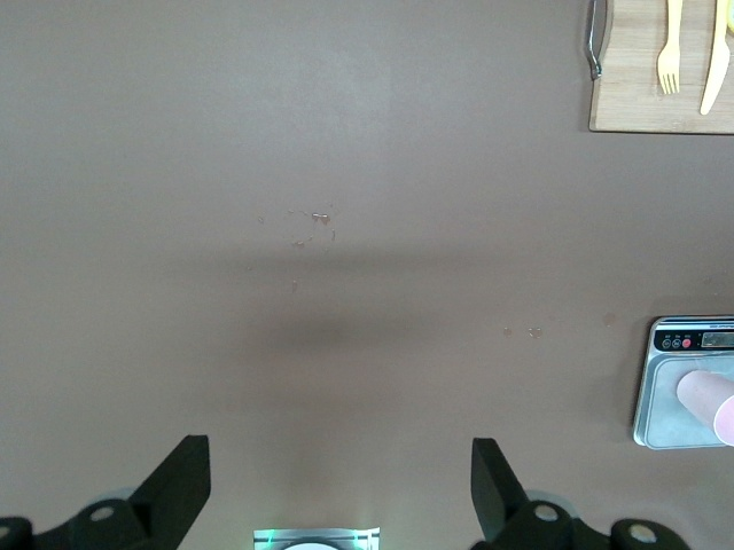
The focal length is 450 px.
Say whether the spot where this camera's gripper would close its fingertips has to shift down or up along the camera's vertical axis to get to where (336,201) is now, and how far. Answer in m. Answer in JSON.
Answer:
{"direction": "up", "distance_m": 0.161}

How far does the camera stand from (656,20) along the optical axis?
20.45 inches

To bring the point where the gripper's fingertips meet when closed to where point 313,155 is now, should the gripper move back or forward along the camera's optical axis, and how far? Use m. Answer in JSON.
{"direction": "forward", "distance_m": 0.378}

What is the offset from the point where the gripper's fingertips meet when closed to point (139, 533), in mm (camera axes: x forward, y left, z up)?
(-69, 40, 7)

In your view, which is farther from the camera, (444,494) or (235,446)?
(444,494)

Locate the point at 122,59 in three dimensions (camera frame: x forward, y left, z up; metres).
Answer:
(0.502, 0.283, 0.252)

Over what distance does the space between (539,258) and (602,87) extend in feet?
0.723

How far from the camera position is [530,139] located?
55.3cm

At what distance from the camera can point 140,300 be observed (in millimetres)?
575

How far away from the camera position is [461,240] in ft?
1.906

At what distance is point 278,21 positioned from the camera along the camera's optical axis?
502 millimetres

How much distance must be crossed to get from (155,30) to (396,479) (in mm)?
672

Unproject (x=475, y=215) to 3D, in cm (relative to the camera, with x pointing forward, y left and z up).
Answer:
(57.4, -13.5, 8.3)

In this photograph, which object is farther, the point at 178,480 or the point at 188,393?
the point at 188,393

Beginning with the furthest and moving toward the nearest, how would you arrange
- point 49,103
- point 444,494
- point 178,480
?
point 444,494 → point 49,103 → point 178,480

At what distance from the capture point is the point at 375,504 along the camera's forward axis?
26.80 inches

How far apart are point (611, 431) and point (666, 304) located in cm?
20.9

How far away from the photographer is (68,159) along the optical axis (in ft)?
1.724

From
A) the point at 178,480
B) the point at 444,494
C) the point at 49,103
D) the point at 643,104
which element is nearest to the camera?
the point at 178,480

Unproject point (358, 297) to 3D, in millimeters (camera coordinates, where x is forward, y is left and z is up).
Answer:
(592, 16, -23)

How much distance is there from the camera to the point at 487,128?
0.547 meters

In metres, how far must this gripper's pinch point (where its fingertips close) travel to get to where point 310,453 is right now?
0.528

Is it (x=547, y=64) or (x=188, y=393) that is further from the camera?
(x=188, y=393)

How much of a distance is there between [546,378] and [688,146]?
0.360 meters

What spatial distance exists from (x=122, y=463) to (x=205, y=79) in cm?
54.0

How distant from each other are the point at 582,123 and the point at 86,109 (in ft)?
1.956

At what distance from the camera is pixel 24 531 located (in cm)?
9.7
